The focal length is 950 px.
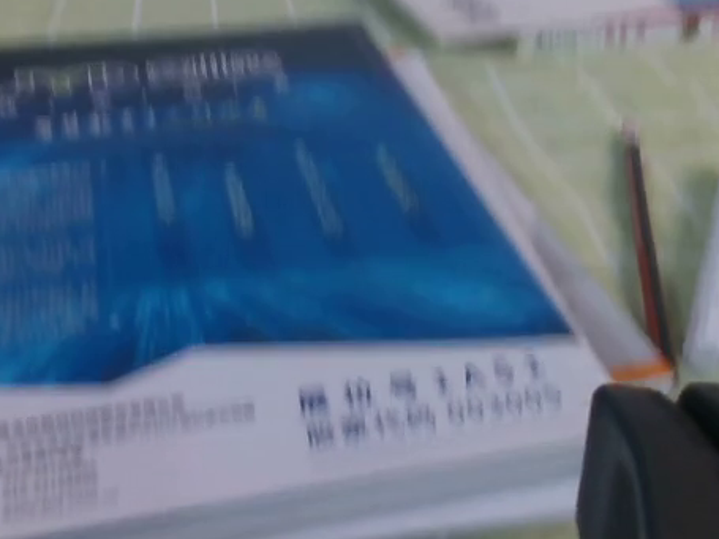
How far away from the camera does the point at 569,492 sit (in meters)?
0.26

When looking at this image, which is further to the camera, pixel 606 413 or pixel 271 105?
pixel 271 105

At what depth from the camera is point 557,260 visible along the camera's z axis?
0.34 m

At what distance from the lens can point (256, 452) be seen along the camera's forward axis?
0.24 metres

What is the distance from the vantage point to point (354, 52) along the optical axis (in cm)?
43.2

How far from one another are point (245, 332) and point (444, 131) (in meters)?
0.16

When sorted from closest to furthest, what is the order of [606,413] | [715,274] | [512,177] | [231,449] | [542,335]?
[606,413] → [231,449] → [542,335] → [715,274] → [512,177]

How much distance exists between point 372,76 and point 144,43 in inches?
4.28

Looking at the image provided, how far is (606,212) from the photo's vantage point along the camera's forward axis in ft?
1.33

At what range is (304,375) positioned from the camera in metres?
0.26

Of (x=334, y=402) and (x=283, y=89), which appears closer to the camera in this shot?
(x=334, y=402)

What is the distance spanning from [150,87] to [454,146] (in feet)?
0.43

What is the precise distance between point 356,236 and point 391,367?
6.4 cm

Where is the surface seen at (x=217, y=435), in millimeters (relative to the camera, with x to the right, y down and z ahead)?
(-36, 43, 245)

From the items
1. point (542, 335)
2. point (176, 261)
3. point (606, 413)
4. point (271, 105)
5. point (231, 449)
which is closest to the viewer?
point (606, 413)

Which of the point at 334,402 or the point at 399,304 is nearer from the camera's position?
the point at 334,402

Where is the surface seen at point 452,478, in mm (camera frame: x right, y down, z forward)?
(23, 53, 245)

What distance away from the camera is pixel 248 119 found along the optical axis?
0.38m

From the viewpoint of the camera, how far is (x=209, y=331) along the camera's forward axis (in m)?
0.28

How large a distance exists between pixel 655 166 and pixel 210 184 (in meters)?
0.21

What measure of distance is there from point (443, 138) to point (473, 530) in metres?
0.17

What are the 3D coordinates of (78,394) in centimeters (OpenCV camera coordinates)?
(-7.5, 3.4, 25.4)

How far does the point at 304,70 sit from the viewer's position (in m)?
0.42
